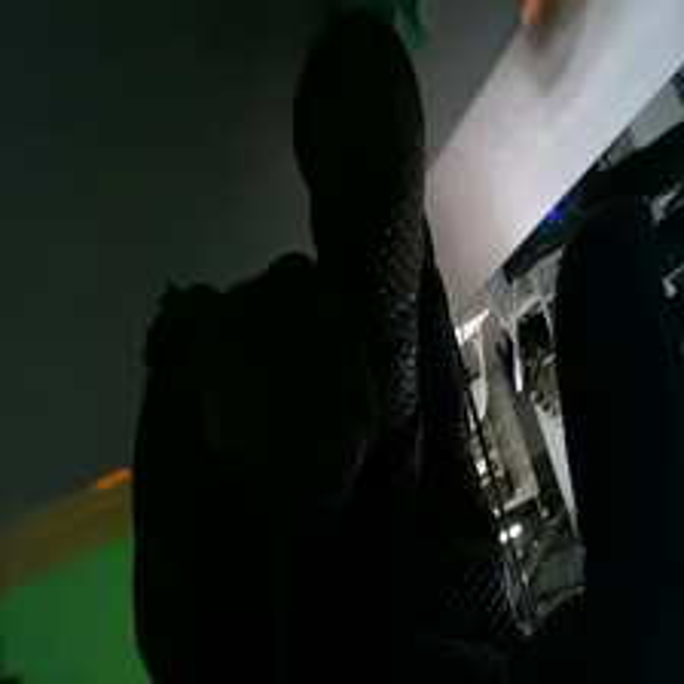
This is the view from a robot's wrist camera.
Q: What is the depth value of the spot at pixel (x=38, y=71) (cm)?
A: 9 centimetres
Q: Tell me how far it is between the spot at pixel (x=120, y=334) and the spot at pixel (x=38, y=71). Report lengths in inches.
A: 4 inches
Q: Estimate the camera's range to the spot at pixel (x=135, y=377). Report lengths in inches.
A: 8 inches
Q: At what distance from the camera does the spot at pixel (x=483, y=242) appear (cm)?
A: 34 centimetres
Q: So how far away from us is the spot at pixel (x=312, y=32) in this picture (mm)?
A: 121 millimetres
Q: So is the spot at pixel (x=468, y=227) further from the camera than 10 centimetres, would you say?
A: yes
